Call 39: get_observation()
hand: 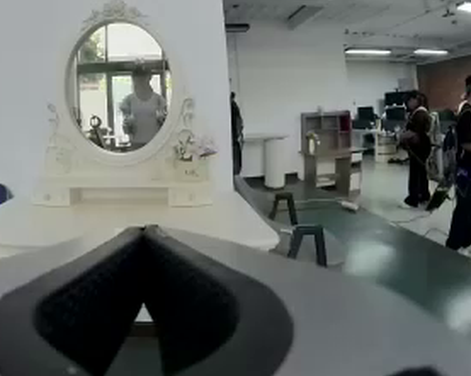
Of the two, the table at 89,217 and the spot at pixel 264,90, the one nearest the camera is the table at 89,217.
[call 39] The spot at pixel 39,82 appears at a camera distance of 79 centimetres.
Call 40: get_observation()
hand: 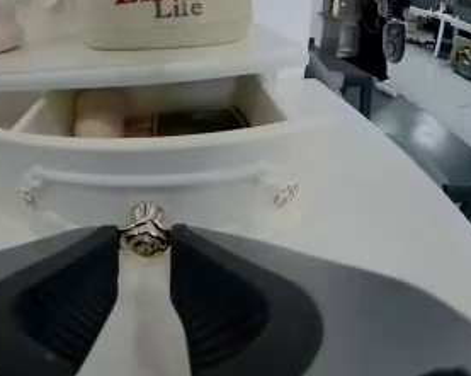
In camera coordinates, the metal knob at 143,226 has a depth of 11 centimetres.
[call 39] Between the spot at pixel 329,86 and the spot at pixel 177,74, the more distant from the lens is the spot at pixel 329,86.
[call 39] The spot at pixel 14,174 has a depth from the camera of 88 centimetres.
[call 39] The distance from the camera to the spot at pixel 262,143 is 405 centimetres.
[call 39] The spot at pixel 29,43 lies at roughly 72 centimetres from the camera.
